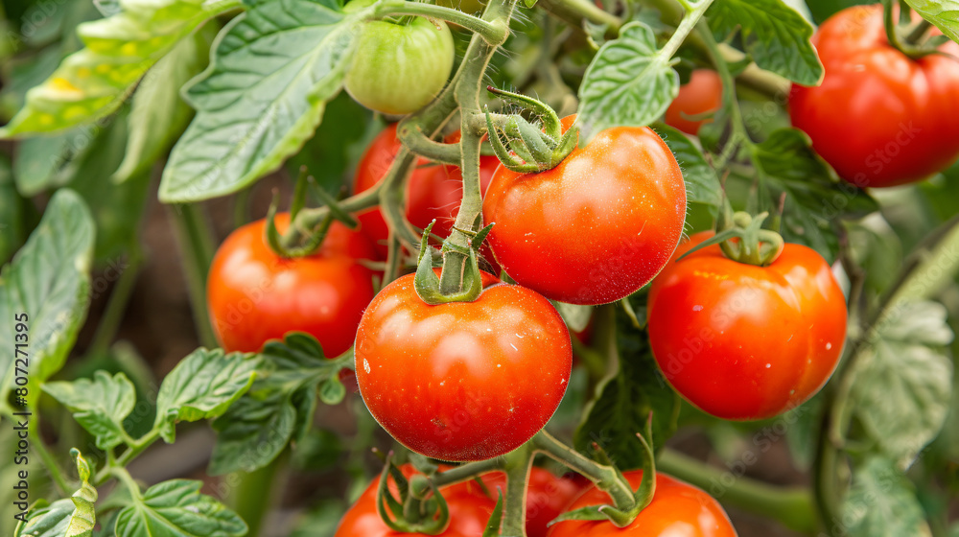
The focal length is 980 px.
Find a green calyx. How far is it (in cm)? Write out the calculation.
Pixel: (744, 239)
Edge pixels: (683, 254), (783, 245)
Apparent span = sqrt((783 - 683)**2 + (254 - 245)**2) = 100 px
Real span ~ 3.6 cm
Distance = focal length * real span / apparent span = 980 * 3.6 / 100 = 35.3 cm
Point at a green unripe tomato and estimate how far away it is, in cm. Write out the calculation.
Pixel: (400, 64)
Edge pixels: (349, 93), (452, 36)
Apparent span = sqrt((452 - 349)**2 + (93 - 36)**2) = 118 px
Real span ~ 3.8 cm
Distance = focal length * real span / apparent span = 980 * 3.8 / 118 = 31.6 cm
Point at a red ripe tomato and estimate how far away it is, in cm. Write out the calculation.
Pixel: (461, 369)
Edge pixels: (356, 367), (569, 369)
Apparent span = sqrt((569 - 356)**2 + (369 - 367)**2) = 213 px
Real span ~ 6.2 cm
Distance = focal length * real span / apparent span = 980 * 6.2 / 213 = 28.5 cm
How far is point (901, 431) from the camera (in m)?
0.502
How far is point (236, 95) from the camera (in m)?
0.261
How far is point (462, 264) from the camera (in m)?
0.293
